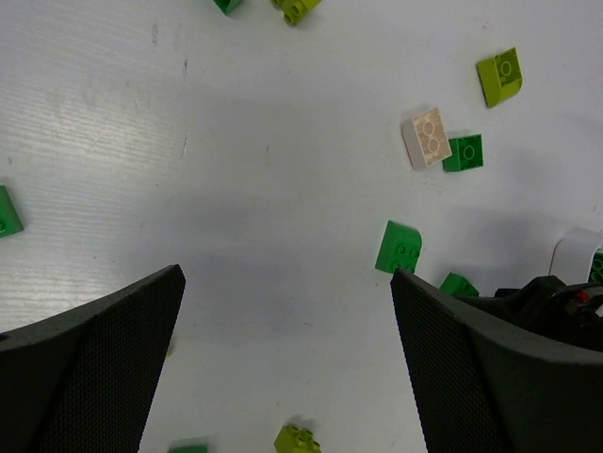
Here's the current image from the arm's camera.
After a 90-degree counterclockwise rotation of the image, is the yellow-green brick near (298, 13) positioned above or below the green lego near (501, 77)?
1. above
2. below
2
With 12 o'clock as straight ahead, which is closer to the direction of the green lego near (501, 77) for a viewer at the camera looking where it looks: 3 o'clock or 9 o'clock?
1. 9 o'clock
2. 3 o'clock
2
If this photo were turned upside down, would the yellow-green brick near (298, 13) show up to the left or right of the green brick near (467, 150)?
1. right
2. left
1
